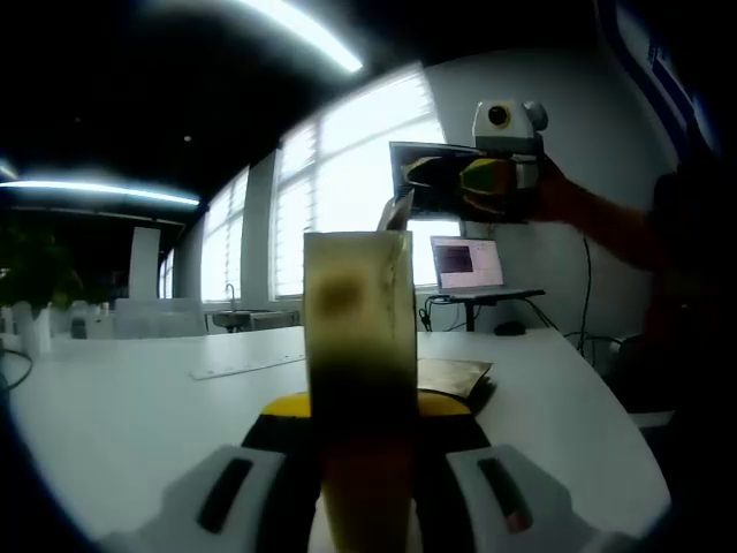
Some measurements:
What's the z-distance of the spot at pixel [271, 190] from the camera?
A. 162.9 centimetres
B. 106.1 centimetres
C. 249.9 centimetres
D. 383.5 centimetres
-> C
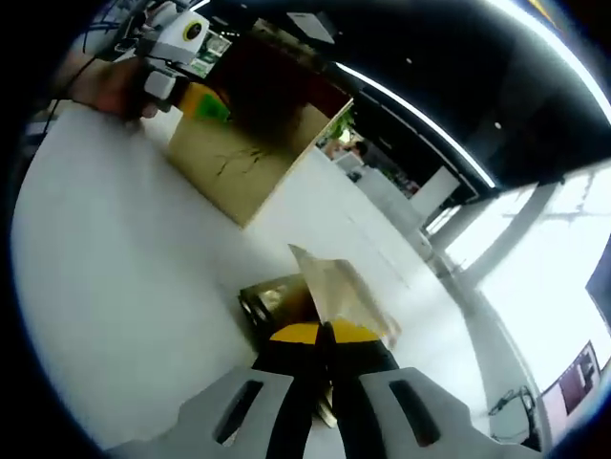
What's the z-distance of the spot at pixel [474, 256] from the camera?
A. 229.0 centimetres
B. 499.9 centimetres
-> A
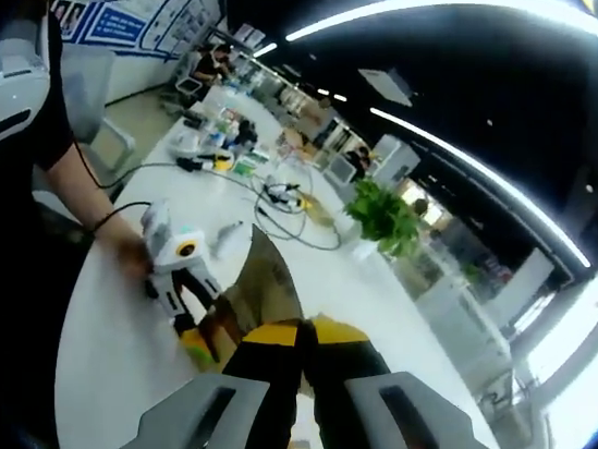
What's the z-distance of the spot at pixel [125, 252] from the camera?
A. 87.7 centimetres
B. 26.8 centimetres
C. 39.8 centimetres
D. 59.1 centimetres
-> B
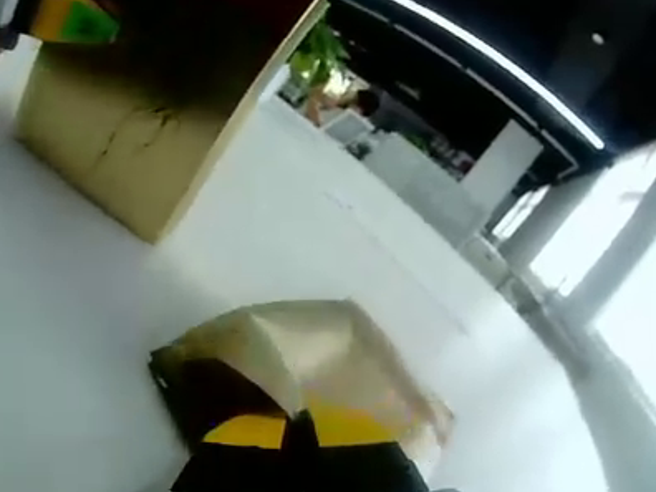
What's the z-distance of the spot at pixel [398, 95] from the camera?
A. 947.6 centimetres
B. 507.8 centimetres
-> B
